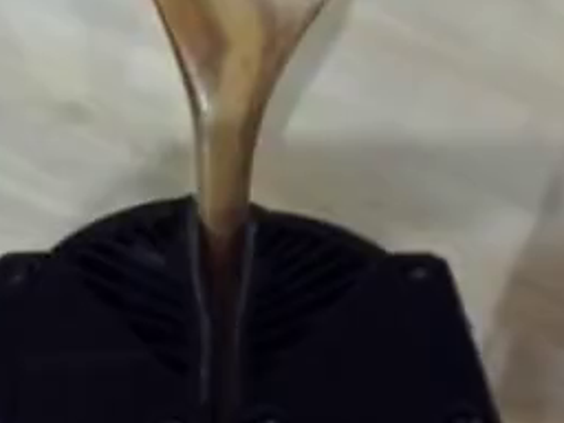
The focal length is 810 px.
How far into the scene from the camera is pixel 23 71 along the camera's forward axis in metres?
0.319

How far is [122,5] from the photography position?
324 millimetres

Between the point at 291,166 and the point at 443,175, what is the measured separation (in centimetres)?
6.2

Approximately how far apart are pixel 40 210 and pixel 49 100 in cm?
4.5

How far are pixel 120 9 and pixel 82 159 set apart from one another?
0.064 metres

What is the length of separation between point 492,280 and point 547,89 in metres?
0.082

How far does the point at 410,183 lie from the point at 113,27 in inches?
5.43

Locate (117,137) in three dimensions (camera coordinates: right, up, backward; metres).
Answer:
(-0.067, 0.030, -0.323)

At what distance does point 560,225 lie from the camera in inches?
13.43

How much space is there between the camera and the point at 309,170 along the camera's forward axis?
33.1 cm

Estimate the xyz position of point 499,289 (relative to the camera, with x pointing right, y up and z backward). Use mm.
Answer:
(87, -31, -338)

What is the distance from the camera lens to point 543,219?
0.341m

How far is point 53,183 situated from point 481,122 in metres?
0.177

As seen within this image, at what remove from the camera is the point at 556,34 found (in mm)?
342

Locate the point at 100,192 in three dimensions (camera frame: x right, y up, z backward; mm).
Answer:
(-74, 8, -323)

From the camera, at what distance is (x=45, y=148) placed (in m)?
0.320

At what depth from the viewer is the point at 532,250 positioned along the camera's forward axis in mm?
340

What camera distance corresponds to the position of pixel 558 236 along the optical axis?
1.119 ft
